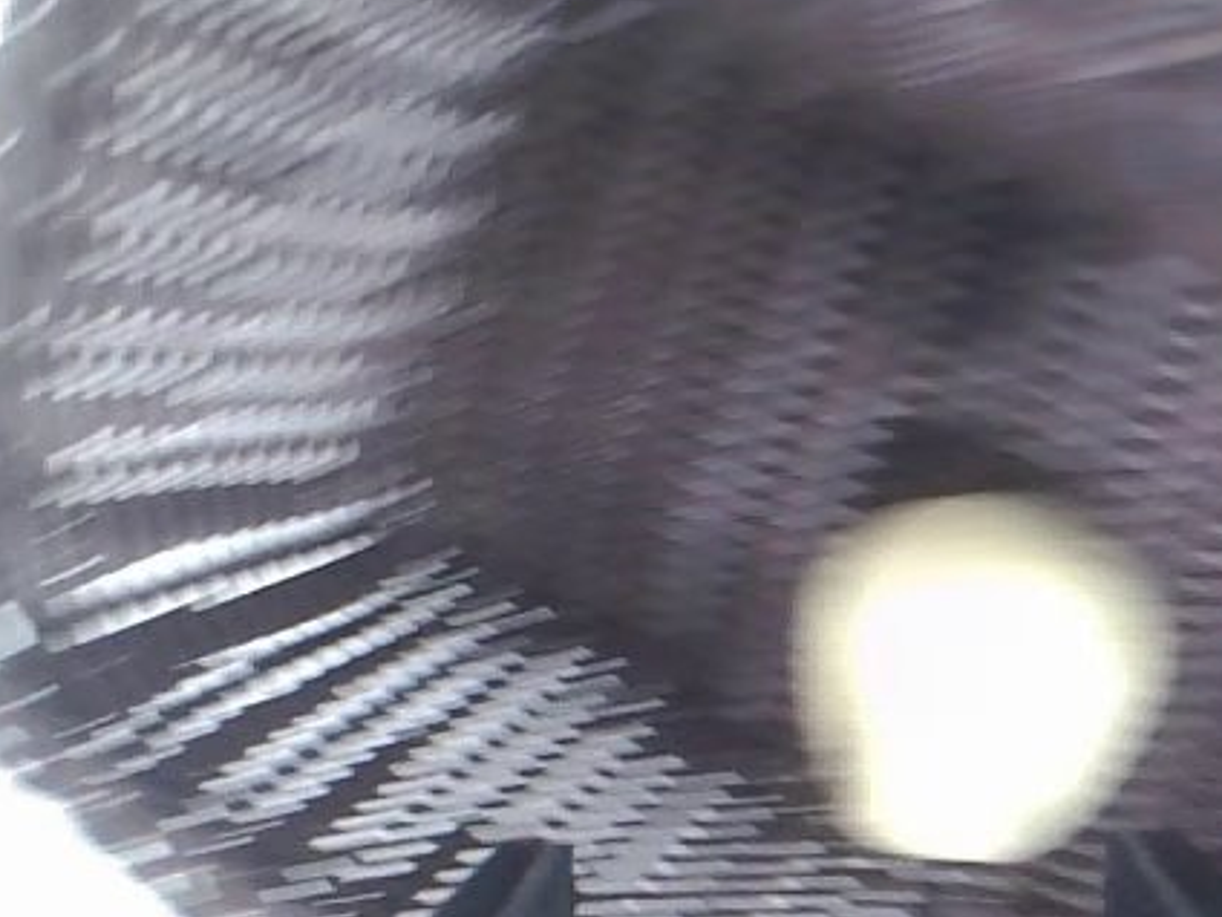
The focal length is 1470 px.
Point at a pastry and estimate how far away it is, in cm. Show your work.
Pixel: (975, 670)
Edges: (794, 676), (1171, 676)
Size in the image = 1171 - 794 = 377 px
Actual size ≈ 6.8 cm
Depth = focal length * actual size / size in the image = 1470 * 6.8 / 377 = 26.5 cm
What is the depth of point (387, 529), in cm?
28.7
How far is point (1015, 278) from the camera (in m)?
0.249
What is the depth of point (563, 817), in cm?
25.6
